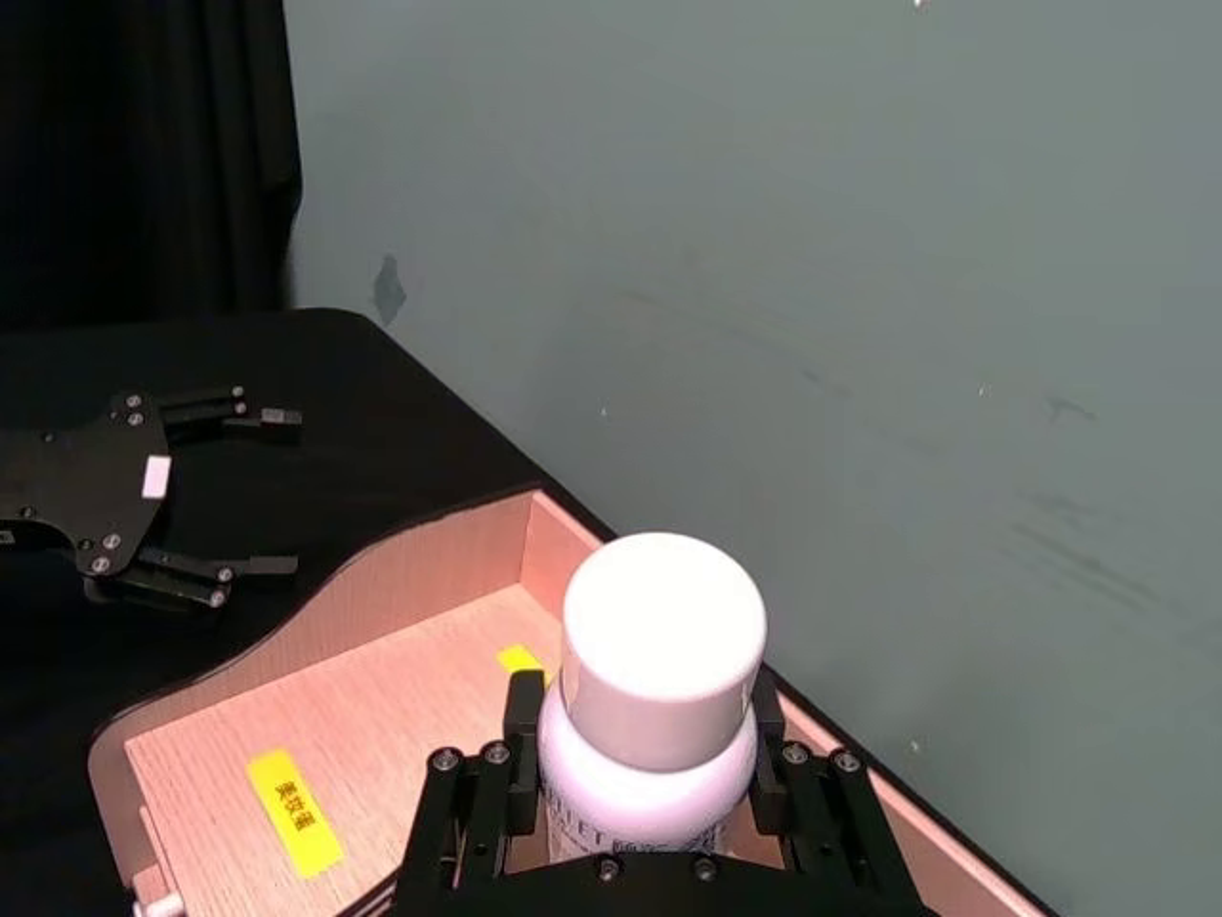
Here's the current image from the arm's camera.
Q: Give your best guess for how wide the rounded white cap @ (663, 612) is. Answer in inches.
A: The rounded white cap @ (663, 612): about 1.2 in.
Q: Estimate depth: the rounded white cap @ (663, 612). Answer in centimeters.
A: The rounded white cap @ (663, 612) sits about 12.5 cm away.
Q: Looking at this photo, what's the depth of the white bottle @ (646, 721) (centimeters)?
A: It's about 11.7 cm away.
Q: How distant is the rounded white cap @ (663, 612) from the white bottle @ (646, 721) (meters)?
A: About 0.018 m apart.
